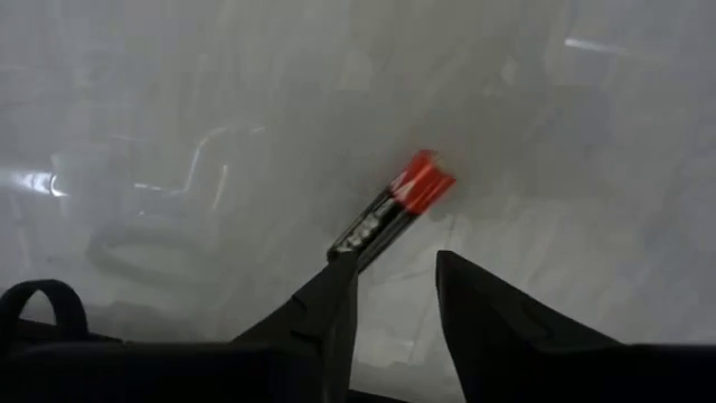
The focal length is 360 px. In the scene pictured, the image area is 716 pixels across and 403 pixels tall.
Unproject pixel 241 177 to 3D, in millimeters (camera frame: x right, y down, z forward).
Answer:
(-41, -10, 125)

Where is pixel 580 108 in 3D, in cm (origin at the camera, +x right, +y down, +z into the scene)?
(6.4, -2.8, 10.5)

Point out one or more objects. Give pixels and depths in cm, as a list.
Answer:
- single loose battery (391, 211): 11.2 cm

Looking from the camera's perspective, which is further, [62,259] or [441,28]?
[62,259]

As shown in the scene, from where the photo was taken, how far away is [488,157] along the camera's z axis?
0.373 ft

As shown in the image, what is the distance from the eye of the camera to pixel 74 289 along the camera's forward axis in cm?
15.5

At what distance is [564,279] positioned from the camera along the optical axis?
129 mm

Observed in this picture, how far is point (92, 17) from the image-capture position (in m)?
0.108

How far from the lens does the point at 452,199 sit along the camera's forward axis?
121mm

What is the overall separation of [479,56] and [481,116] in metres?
0.017

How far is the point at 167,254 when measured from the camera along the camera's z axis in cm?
14.2

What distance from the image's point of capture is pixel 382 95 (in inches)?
4.30

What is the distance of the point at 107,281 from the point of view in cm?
15.1

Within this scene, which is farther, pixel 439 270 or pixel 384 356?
pixel 384 356

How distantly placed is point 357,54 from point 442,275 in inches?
2.65

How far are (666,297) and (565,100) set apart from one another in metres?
0.083

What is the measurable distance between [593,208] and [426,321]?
0.235ft

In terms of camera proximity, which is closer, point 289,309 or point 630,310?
point 289,309
